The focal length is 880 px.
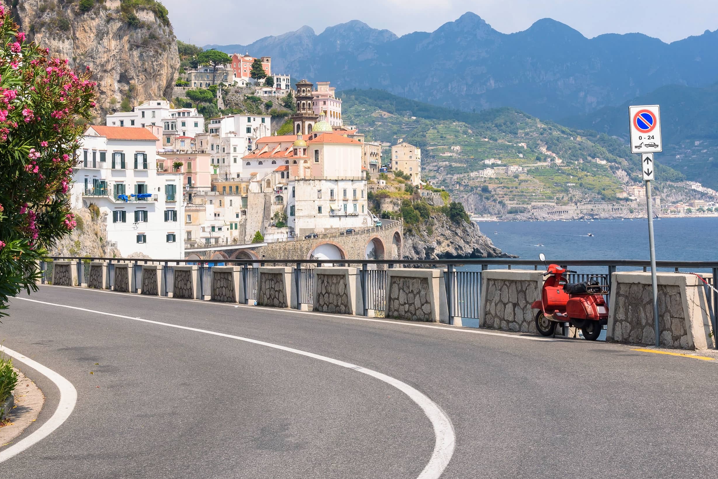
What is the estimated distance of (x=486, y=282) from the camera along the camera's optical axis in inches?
682

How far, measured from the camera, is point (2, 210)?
8130 millimetres

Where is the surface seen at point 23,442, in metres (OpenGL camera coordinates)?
(-3.08, -1.86, -8.36)

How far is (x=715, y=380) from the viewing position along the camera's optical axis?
979 cm

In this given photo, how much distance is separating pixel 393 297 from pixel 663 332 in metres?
7.94

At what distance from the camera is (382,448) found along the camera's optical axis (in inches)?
287

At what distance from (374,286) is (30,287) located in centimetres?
1196

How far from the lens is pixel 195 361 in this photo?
13421 mm

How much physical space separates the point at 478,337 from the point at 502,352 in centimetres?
227

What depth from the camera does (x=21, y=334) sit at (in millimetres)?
17836

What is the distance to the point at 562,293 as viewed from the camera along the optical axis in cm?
1496

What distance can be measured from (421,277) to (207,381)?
28.1 feet

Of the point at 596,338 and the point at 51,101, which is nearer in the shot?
the point at 51,101

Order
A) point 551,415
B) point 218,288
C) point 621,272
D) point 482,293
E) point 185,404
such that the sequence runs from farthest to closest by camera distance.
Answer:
point 218,288 > point 482,293 > point 621,272 > point 185,404 > point 551,415

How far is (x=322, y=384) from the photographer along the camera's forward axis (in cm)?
1070

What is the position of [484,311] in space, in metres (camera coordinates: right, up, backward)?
(2.48, -1.41, -17.36)

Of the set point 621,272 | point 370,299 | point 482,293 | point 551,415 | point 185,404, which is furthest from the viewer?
point 370,299

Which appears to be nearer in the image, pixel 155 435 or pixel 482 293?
pixel 155 435

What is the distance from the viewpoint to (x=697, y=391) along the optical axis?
9203mm

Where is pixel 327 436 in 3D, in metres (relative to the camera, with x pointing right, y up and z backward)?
(-0.28, -1.73, -7.85)

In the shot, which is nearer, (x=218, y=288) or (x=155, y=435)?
(x=155, y=435)

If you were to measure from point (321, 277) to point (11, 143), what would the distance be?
47.4 feet

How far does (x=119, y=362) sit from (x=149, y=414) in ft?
14.7
